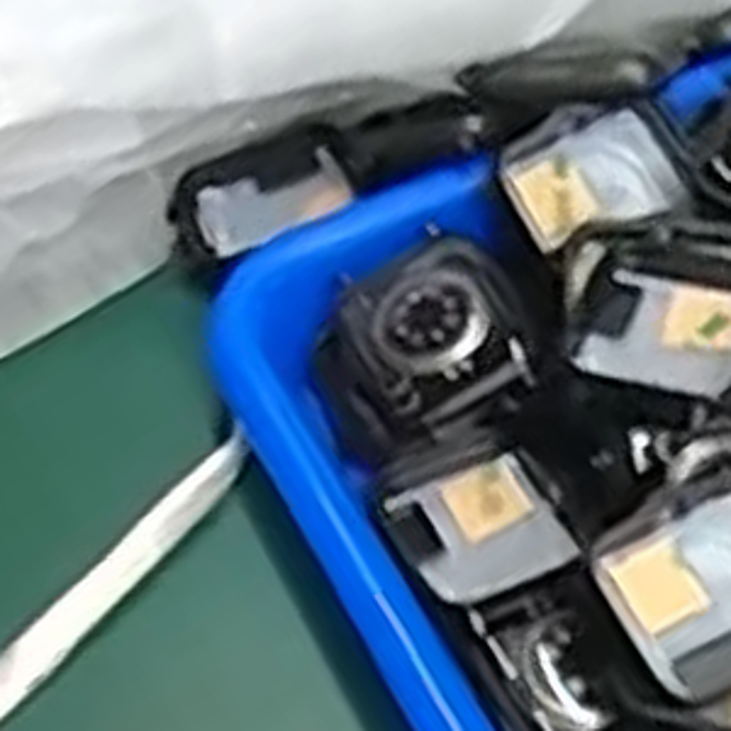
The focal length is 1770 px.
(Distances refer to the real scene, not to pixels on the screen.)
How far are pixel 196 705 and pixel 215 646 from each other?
0.013 meters

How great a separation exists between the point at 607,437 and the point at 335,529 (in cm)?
5.8

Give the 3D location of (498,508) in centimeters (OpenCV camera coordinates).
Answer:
(2.8, 3.0, 37.6)

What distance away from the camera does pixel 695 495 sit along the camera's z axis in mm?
355

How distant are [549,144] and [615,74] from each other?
2.1 cm

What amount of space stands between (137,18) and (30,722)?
0.483 ft

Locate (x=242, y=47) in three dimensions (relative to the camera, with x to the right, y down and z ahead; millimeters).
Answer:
(-26, -67, 369)

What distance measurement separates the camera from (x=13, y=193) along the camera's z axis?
38.6 centimetres

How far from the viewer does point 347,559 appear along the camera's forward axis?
366 mm

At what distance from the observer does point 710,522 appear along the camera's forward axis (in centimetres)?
35.5

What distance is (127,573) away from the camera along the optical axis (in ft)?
1.202

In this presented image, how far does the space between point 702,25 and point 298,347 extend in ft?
0.400

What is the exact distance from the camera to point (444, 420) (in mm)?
365

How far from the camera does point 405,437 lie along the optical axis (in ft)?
1.204

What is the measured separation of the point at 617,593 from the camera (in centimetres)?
34.7

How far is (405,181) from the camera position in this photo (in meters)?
0.397

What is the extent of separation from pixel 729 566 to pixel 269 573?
0.305 ft

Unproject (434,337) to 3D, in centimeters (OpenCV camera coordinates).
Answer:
(1.4, -0.6, 37.2)
